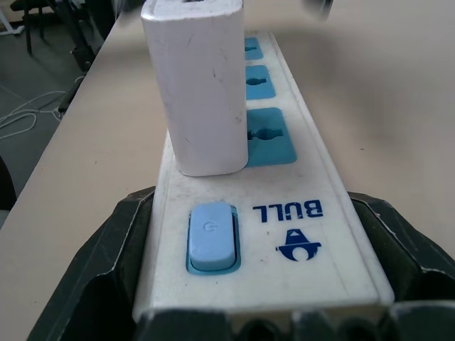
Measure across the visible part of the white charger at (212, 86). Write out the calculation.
Real size ≈ 2.2 cm
Endpoints: (159, 88), (245, 85)
Size in the image = √((245 - 159)² + (88 - 85)²) = 86 px
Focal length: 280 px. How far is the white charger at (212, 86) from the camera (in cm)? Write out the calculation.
Depth = focal length × real size / size in the image = 280 × 2.2 / 86 = 7.2 cm
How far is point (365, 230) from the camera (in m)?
0.074
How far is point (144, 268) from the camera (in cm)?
6.7
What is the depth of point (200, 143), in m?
0.077
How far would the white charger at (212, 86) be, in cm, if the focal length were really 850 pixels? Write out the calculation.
Depth = focal length × real size / size in the image = 850 × 2.2 / 86 = 21.7 cm
